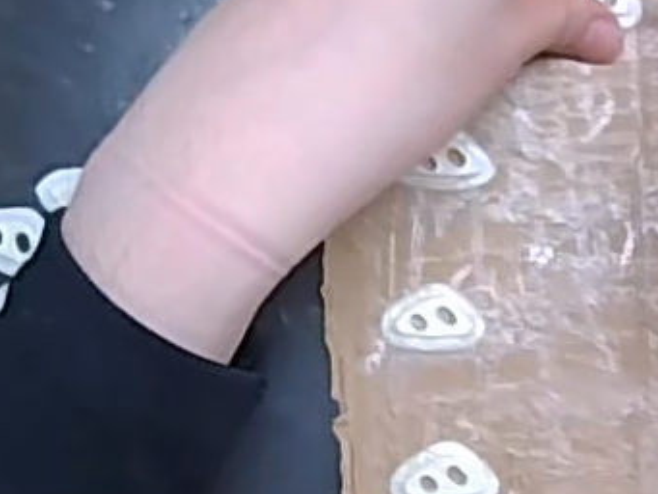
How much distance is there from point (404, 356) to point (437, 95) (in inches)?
3.19

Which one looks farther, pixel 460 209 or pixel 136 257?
pixel 460 209

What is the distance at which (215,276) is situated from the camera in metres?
0.23

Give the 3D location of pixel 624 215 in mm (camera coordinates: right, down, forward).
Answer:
(77, -8, 310)

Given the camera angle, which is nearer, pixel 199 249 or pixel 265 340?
pixel 199 249

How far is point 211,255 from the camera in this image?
23.4cm

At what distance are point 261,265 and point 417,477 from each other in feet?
0.30

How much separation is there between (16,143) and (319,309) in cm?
9.2

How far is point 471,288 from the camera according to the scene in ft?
1.02

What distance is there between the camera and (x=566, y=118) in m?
0.31

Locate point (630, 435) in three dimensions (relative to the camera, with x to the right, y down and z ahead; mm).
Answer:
(76, 47, 304)

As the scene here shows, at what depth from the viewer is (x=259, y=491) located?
12.04 inches

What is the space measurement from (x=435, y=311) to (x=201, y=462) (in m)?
0.08

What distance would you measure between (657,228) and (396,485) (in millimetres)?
93

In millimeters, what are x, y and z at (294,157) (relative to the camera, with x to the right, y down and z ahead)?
(-7, -18, 235)

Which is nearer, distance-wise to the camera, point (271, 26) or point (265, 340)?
point (271, 26)

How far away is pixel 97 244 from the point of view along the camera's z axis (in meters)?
0.24

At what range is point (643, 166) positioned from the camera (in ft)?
1.02

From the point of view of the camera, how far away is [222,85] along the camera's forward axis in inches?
9.39

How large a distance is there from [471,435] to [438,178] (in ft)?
0.21

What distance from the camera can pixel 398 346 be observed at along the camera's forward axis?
12.08 inches
